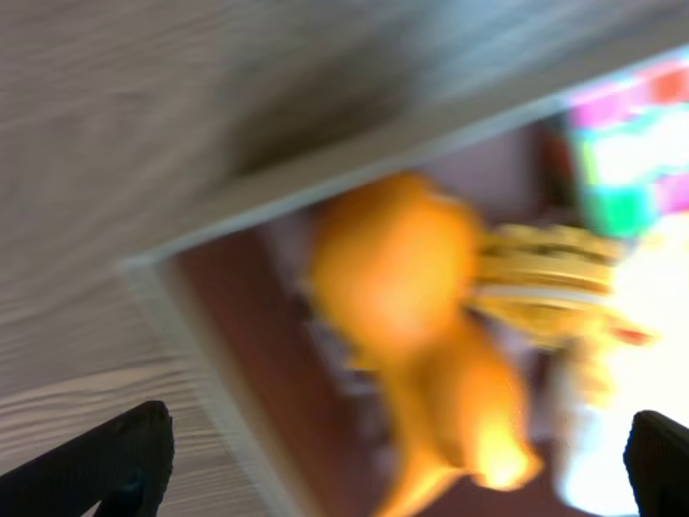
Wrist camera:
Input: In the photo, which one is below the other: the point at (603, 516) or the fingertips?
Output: the point at (603, 516)
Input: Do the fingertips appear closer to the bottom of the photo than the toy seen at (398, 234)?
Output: yes
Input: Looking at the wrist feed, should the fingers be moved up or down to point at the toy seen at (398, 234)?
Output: up
